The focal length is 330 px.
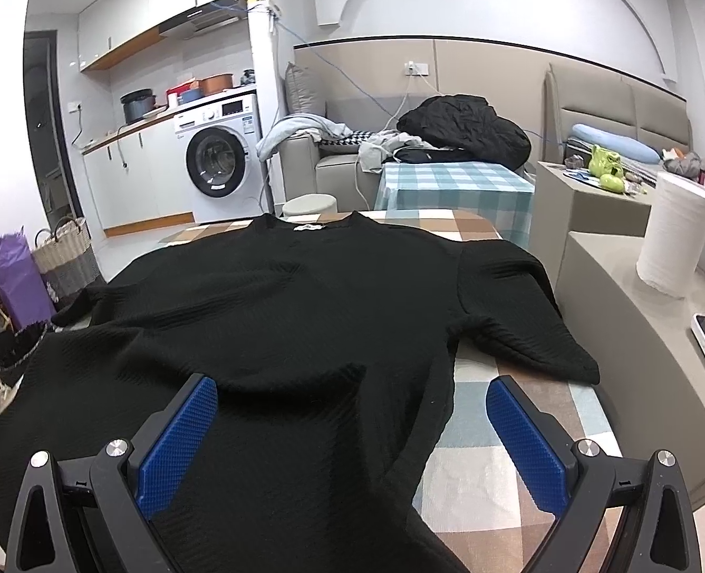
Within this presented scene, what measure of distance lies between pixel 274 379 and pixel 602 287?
362mm

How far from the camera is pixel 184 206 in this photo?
2.13 meters

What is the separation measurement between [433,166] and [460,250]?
1.18 metres

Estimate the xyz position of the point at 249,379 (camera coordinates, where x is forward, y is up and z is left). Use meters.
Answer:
(0.247, -0.075, 0.083)

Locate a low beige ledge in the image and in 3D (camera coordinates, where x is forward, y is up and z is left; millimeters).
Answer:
(617, 295), at (264, -9, -285)

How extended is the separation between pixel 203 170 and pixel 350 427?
2.17 meters

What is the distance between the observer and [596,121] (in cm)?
183.2

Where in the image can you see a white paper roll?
(675,237)

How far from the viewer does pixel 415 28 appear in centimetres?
183.8

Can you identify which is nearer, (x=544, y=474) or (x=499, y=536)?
(x=544, y=474)

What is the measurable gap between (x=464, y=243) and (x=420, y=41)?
2.31 metres

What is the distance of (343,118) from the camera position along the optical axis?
2.19m

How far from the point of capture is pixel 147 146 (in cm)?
187.9

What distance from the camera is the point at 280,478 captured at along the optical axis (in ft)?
0.61

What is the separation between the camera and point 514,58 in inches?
72.57

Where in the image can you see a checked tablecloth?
(471,484)

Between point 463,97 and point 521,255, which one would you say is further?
point 463,97

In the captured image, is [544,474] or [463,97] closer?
[544,474]

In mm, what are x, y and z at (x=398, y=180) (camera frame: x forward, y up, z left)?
(1234, 420, -182)

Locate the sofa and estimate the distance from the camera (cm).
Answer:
(332,163), 171.7 cm

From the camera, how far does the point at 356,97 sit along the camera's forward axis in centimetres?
211.5
